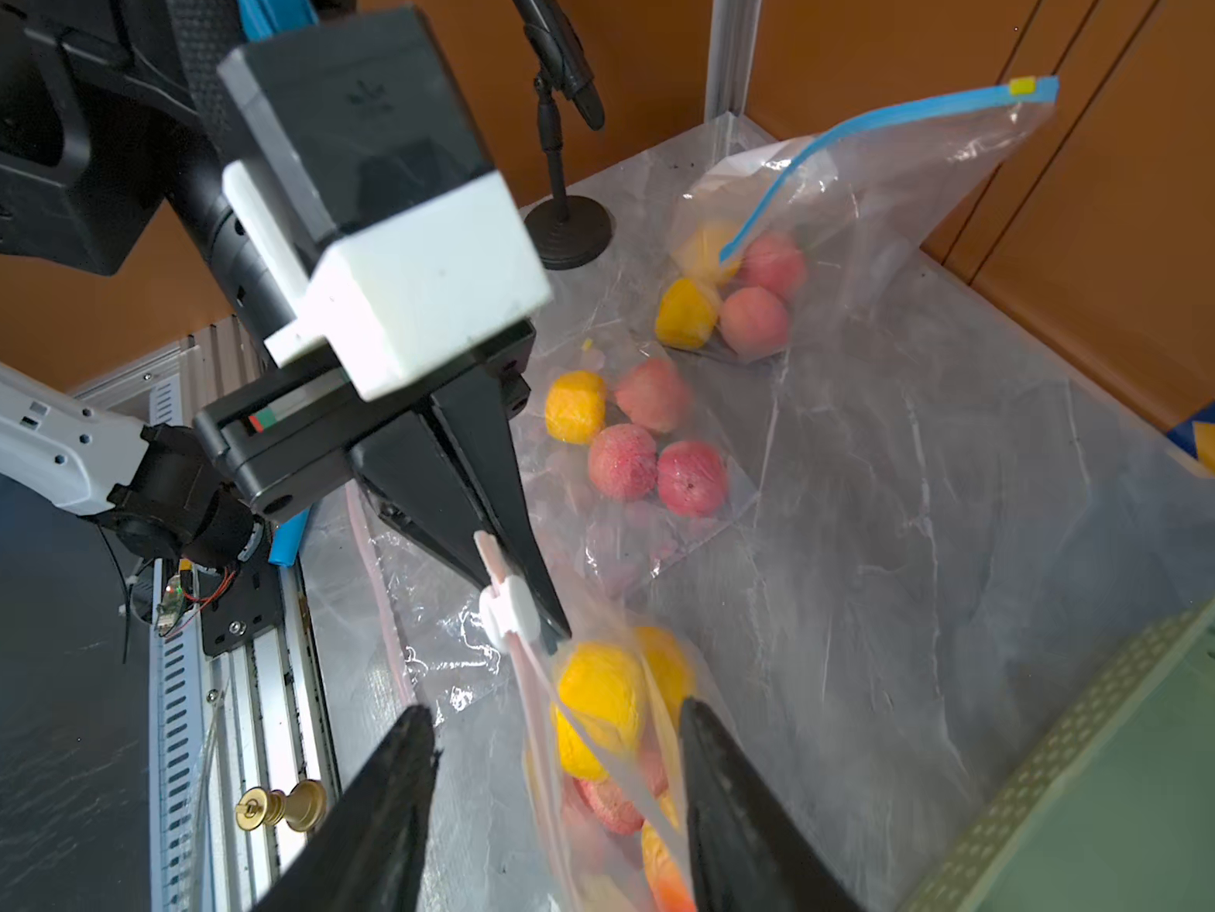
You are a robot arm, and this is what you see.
1. Would the yellow fruit at (574, 397) go between two walls 5 in apart? Write 1 for yes and 0 for no.
1
